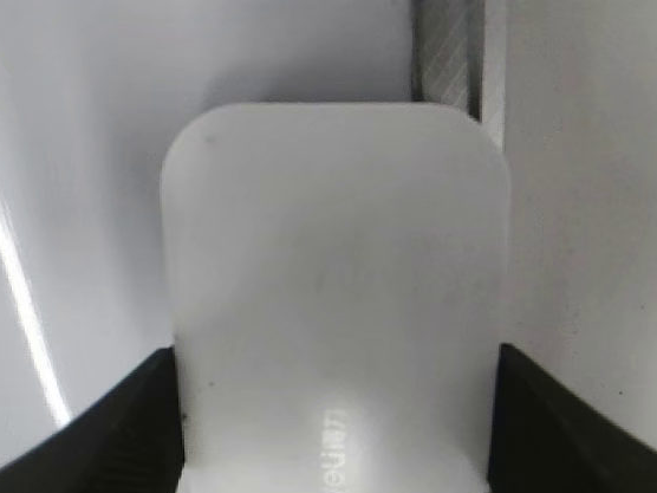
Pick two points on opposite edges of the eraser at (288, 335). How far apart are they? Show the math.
Real size ~ 6.0 cm
Edge pixels: (174, 335), (496, 335)
Size in the image = 496 - 174 = 322 px
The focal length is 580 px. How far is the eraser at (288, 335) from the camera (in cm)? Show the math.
Depth = focal length * real size / size in the image = 580 * 6.0 / 322 = 10.8 cm
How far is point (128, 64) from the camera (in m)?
0.124
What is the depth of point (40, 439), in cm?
16.1
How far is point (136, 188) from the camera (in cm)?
13.4
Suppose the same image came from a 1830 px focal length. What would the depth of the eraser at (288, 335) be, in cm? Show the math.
Depth = focal length * real size / size in the image = 1830 * 6.0 / 322 = 34.1 cm
